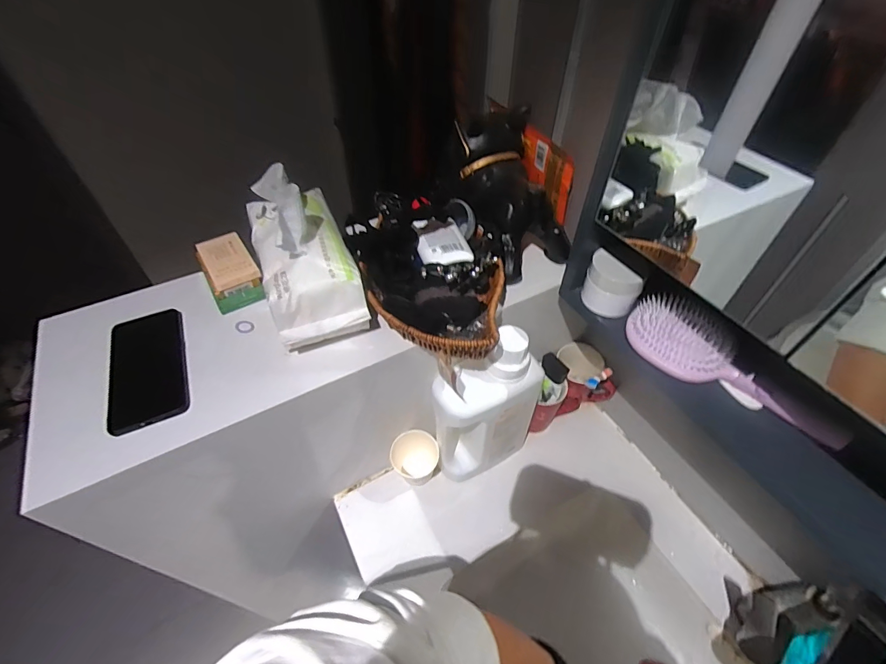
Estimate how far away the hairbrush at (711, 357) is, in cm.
44.3
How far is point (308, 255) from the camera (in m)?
0.448
